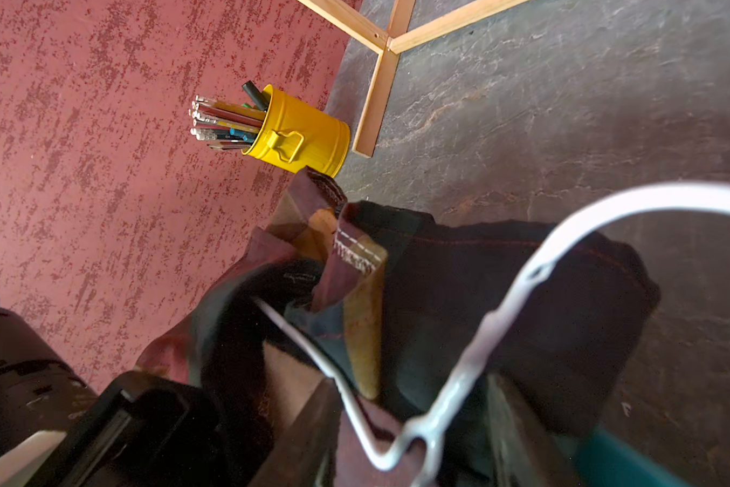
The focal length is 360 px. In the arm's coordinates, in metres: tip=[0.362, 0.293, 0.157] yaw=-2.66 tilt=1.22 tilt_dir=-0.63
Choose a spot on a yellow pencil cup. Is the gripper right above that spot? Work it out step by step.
Yellow pencil cup: pixel (303, 137)
Spot straight below the gripper: (429, 400)
Error right in the image ≈ -0.283 m
Error up in the image ≈ 0.285 m
Image right, in the arm's axes = (cos(yaw), sin(yaw)) = (cos(-2.66), sin(-2.66)) = (-0.886, -0.463)
Image up, in the arm's axes = (-sin(yaw), cos(yaw)) = (0.463, -0.886)
Move = error right × image right + error up × image up = -0.283 × (-0.886, -0.463) + 0.285 × (0.463, -0.886) = (0.383, -0.121) m
Goal = tip + move = (0.362, 0.293) + (0.383, -0.121) = (0.745, 0.172) m
Length of the move = √(0.383² + (-0.121)²) = 0.402 m
Lined up (within 0.02 m)? 0.402 ≥ 0.02, so no
